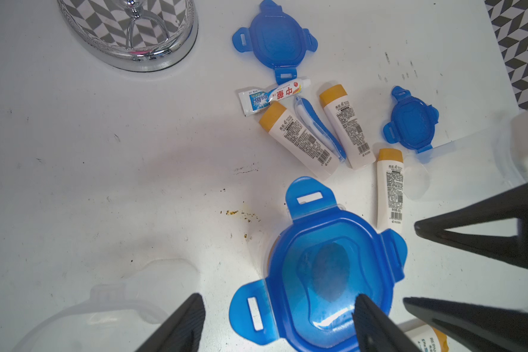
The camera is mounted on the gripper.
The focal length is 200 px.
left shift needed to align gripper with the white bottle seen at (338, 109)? No.
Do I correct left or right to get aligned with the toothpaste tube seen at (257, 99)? Easy: left.
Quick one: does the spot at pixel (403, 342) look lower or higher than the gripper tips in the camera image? The spot at pixel (403, 342) is lower in the camera image.
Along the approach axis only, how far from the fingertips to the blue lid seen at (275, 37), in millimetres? Around 291 millimetres to go.
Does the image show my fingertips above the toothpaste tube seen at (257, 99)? No.
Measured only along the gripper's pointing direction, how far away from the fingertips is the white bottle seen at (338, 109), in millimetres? That'd be 246 millimetres.
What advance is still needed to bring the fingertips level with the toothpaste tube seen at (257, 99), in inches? About 9.1 inches.
